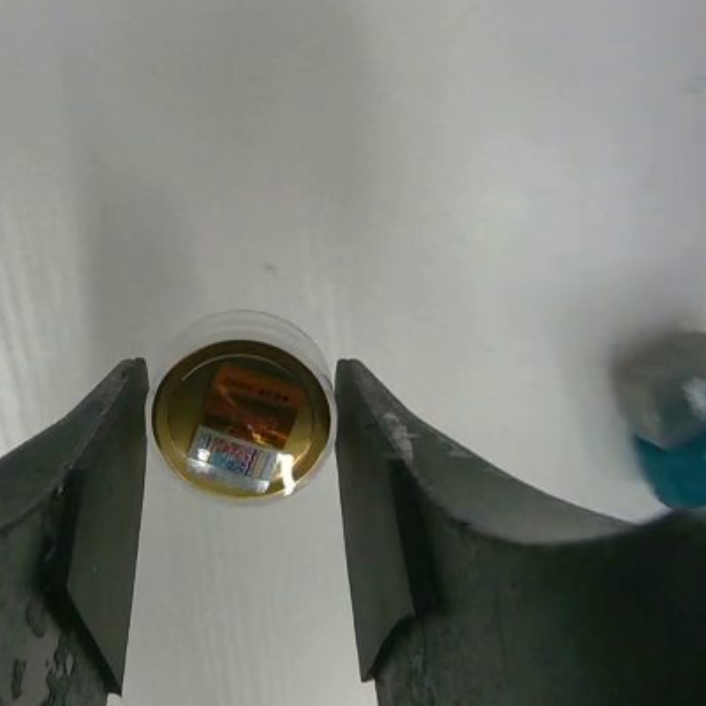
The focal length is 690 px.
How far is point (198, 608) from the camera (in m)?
0.23
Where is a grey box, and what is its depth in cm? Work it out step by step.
Pixel: (682, 388)
Edges: (662, 341), (704, 432)
Size in pixels = sqrt((704 - 662)^2 + (432 - 341)^2) = 100 px
Actual size ≈ 3.3 cm
Depth = focal length * actual size / size in pixels = 690 * 3.3 / 100 = 22.8 cm
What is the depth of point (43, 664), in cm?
6.9
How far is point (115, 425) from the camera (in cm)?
10.7
